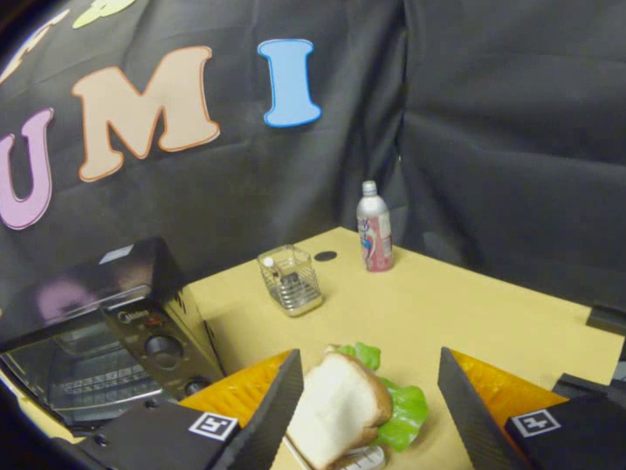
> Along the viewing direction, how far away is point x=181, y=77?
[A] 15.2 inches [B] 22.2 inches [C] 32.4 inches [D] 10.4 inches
B
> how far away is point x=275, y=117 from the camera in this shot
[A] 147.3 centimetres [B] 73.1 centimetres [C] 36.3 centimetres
B
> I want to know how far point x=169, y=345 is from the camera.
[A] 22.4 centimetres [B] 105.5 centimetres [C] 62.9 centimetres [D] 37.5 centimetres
A
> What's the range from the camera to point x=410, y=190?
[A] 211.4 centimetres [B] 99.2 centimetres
B
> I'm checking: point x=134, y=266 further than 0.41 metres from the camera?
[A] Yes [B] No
B
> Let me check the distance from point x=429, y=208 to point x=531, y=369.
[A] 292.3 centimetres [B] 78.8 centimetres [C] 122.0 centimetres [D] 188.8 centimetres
B
